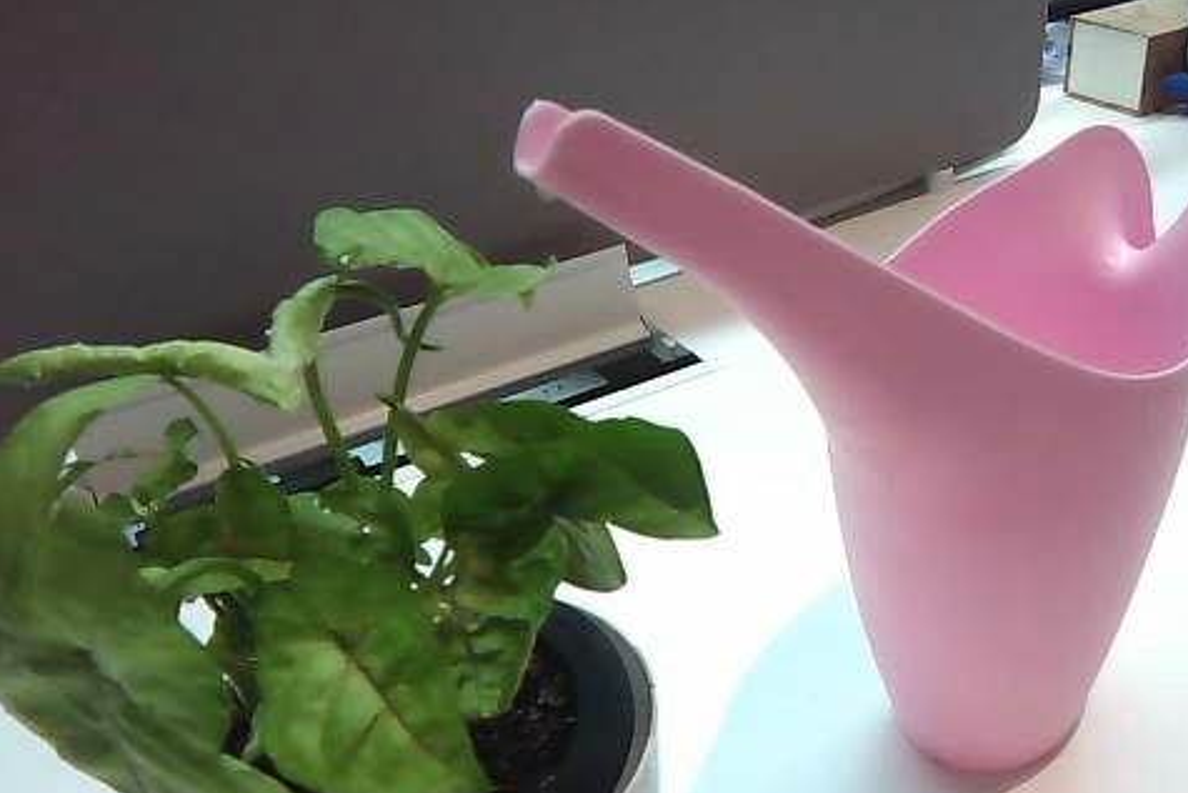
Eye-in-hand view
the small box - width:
0.11 m
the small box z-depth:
1.07 m
